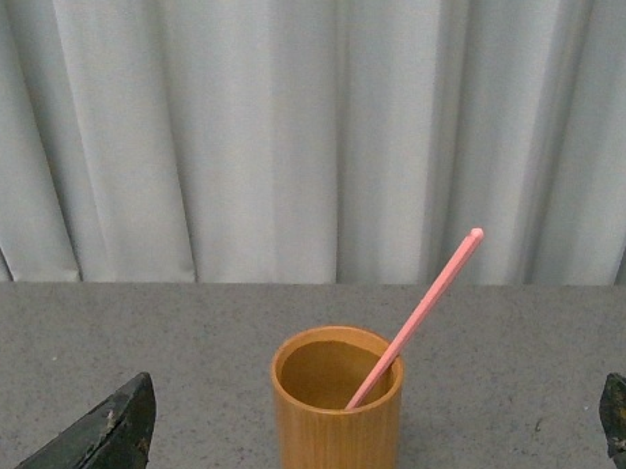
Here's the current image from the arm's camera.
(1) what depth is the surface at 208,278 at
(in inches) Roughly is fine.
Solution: Approx. 27in
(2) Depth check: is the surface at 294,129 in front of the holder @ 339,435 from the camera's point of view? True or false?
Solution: False
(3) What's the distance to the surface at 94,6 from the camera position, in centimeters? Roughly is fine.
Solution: Approx. 50cm
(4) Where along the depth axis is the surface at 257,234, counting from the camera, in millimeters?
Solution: Approx. 630mm
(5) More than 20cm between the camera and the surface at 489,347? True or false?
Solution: True
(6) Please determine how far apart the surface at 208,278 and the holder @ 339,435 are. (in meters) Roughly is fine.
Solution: Approx. 0.40m
